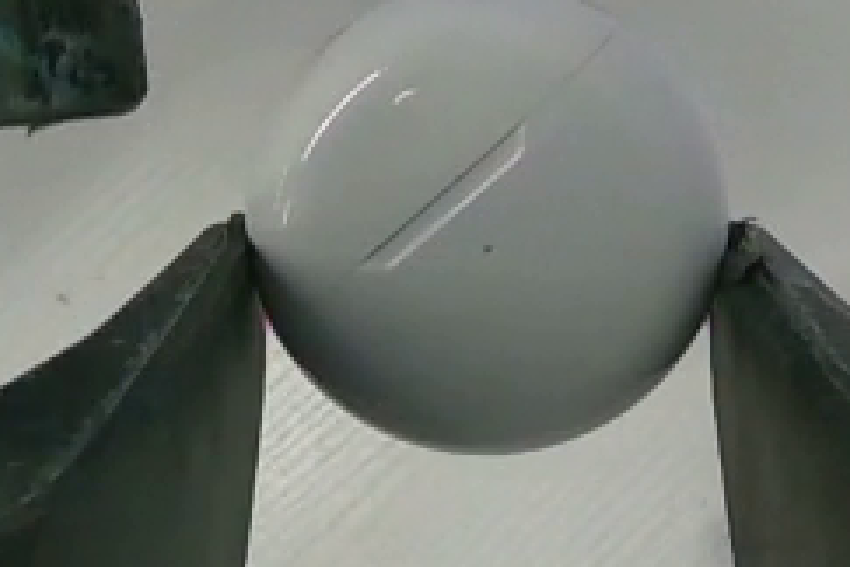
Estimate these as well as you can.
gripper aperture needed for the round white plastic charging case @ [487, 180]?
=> About 4.5 cm.
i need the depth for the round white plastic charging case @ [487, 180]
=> About 13.0 cm.
